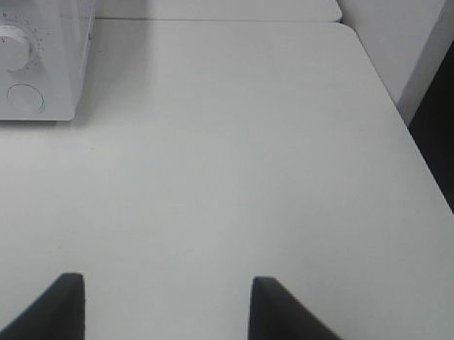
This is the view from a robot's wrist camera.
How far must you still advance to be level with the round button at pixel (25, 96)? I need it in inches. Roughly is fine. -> 15 in
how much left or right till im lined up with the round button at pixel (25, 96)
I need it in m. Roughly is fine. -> Left by 0.13 m
